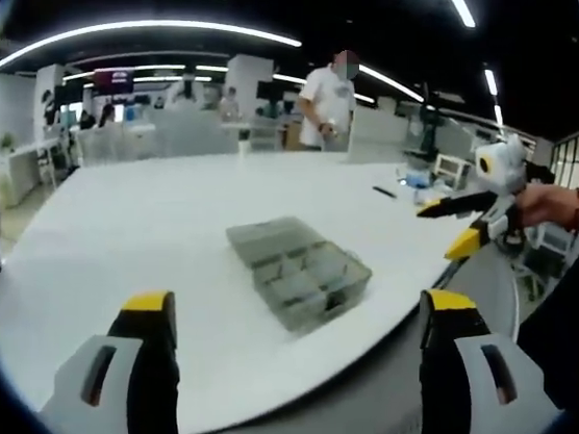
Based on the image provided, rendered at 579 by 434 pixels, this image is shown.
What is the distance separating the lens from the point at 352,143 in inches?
50.11

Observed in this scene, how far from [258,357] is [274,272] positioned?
0.156m

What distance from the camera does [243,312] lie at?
1.012 ft

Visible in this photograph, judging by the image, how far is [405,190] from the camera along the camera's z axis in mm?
964

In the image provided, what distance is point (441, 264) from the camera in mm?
446

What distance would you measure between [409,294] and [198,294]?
1.242 feet

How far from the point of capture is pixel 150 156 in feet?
3.474

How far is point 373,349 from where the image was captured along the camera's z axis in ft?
0.861

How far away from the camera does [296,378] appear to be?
0.221 metres

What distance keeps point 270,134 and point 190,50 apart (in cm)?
299.2

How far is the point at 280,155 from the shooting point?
4.294 feet

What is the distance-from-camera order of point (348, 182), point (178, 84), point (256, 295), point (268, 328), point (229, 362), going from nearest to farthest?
1. point (229, 362)
2. point (268, 328)
3. point (256, 295)
4. point (348, 182)
5. point (178, 84)

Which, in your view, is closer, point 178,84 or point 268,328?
point 268,328

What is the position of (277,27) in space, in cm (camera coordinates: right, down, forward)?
(-26.0, -353.8, 304.0)

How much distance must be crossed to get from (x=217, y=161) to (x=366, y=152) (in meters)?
0.947

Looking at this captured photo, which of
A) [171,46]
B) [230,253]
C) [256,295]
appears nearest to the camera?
[256,295]

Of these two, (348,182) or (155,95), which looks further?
(155,95)

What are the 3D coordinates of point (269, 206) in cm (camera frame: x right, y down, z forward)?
(-5.9, -3.0, 64.9)

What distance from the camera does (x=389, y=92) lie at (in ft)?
14.536

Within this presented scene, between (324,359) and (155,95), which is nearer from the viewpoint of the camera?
(324,359)

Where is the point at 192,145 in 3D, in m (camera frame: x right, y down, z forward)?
(-0.588, -0.420, 1.191)

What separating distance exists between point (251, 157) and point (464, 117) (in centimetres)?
560.3

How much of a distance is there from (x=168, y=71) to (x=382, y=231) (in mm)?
5299
